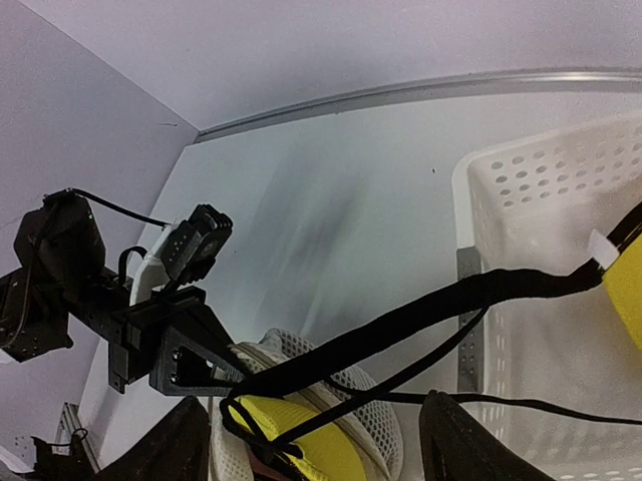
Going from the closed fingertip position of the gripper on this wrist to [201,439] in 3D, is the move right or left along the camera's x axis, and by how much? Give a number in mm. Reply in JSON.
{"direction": "left", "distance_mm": 35}

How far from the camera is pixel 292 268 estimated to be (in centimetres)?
37.5

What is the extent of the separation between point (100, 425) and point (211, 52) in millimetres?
716

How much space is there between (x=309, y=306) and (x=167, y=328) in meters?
0.155

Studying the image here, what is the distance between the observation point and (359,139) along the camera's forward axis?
0.396 meters

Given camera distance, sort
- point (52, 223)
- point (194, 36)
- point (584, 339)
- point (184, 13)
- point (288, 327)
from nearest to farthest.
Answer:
point (584, 339) < point (52, 223) < point (288, 327) < point (184, 13) < point (194, 36)

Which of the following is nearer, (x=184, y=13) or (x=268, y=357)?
(x=268, y=357)

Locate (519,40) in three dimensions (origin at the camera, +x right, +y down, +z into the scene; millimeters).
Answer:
(216, -211, 276)

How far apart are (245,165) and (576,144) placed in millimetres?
469

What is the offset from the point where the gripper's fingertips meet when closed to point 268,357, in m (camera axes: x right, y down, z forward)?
(-0.030, 0.023, 0.117)

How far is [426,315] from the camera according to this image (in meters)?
0.162

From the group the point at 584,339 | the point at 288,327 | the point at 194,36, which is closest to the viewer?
the point at 584,339

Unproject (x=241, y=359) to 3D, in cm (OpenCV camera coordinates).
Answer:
(-4.9, 8.0, 22.1)

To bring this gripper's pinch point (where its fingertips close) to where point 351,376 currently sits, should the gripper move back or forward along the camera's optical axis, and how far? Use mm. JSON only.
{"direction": "forward", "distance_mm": 130}

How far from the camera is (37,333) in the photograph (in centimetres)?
22.3

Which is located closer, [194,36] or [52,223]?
[52,223]

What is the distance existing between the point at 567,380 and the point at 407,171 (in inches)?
9.41

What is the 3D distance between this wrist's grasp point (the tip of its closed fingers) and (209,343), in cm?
14.8

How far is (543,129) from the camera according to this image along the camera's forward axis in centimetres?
25.3

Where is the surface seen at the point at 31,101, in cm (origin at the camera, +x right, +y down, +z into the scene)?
(-59.4, -29.4, 51.4)

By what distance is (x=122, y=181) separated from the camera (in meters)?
0.700

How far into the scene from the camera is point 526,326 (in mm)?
207

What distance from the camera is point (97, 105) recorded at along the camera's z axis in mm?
628

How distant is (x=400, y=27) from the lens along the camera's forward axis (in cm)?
33.5

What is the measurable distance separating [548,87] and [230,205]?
0.451 m

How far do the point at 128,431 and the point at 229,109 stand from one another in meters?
0.634
